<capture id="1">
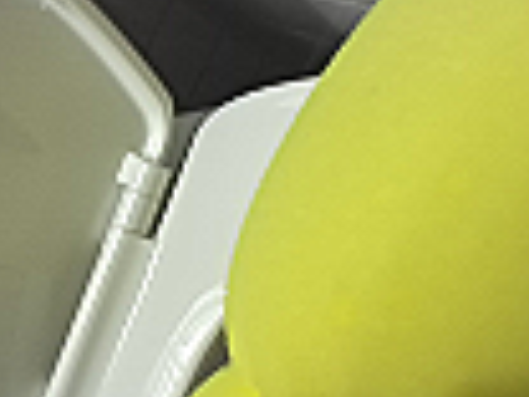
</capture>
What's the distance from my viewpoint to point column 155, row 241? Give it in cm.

27.6

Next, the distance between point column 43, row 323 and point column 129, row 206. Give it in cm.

9.1

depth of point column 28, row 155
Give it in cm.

25.1

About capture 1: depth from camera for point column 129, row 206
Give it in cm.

27.6

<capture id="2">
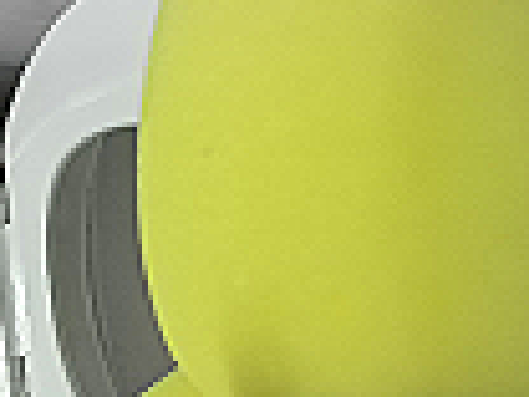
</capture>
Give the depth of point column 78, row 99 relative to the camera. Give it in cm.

34.8

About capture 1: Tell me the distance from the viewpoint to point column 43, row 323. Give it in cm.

27.3

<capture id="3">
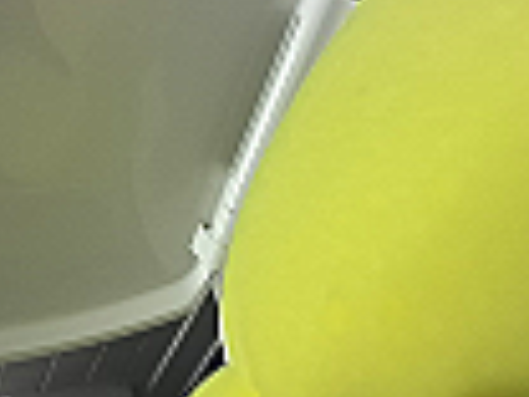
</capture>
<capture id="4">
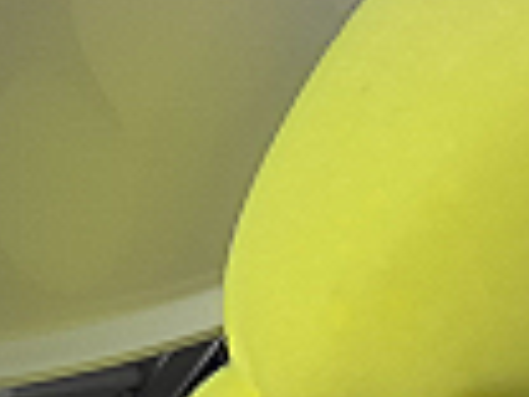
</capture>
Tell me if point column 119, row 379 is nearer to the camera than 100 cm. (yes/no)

Yes

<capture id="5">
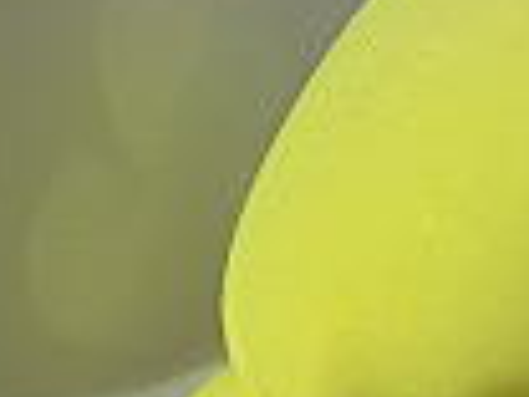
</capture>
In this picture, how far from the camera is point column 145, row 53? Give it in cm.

17.4

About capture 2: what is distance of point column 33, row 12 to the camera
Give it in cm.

40.4

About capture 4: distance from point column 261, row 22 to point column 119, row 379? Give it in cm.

79.6

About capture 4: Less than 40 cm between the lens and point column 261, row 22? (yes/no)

Yes

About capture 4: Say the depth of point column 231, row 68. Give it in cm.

17.4

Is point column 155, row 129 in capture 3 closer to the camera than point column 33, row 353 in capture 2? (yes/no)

Yes

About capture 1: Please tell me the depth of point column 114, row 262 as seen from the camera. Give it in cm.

27.3

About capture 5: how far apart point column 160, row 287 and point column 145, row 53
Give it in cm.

10.2

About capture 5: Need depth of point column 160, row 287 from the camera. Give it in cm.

20.3

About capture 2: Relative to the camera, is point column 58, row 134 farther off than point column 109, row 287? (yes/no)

No

